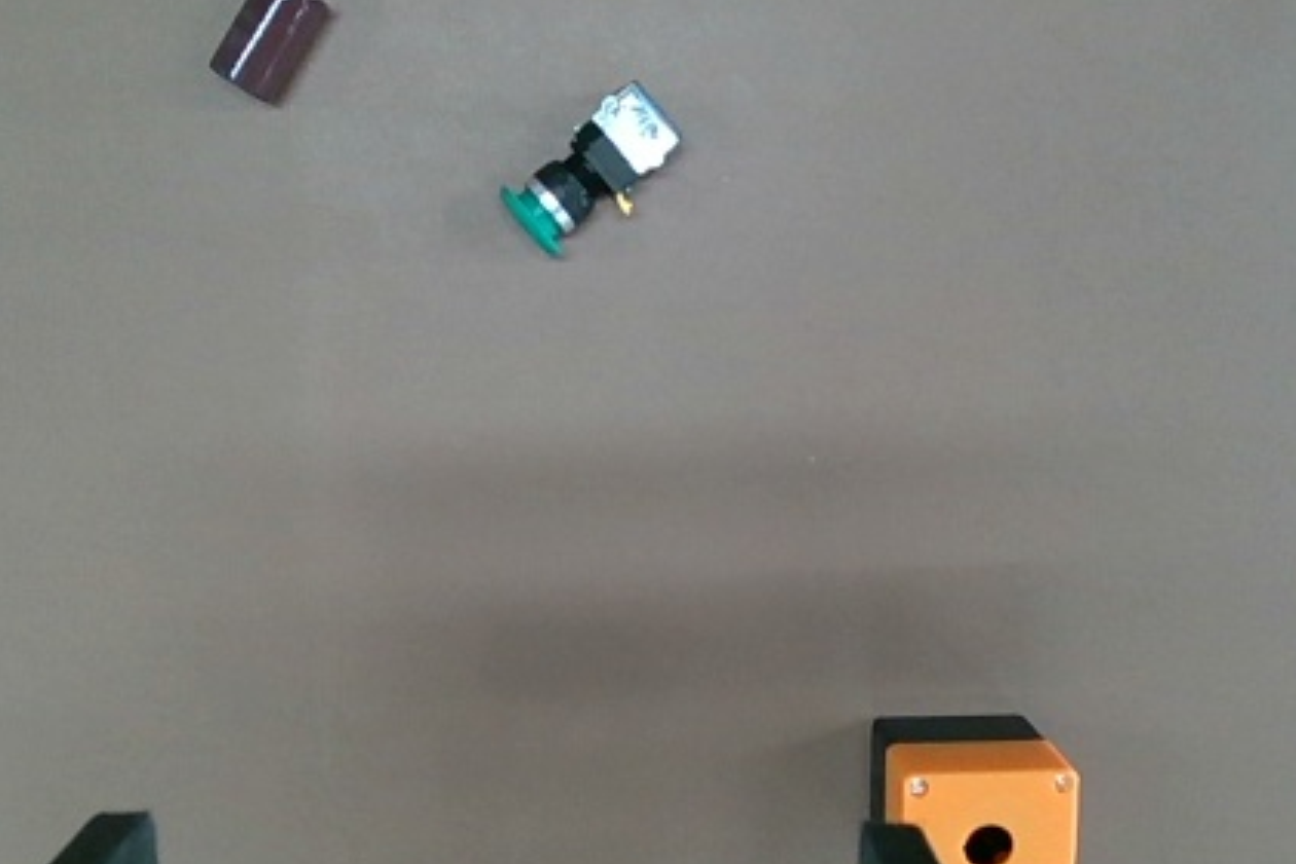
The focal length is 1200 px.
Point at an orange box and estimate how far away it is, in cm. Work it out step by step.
Position in the image: (992, 791)
Edges: (874, 819), (1078, 819)
Span in the image = 1078 - 874 = 204 px
Actual span ≈ 8.8 cm
Depth = focal length · actual span / span in the image = 1200 · 8.8 / 204 = 51.8 cm
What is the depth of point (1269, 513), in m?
0.563
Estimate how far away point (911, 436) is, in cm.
55.8
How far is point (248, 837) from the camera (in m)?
0.588
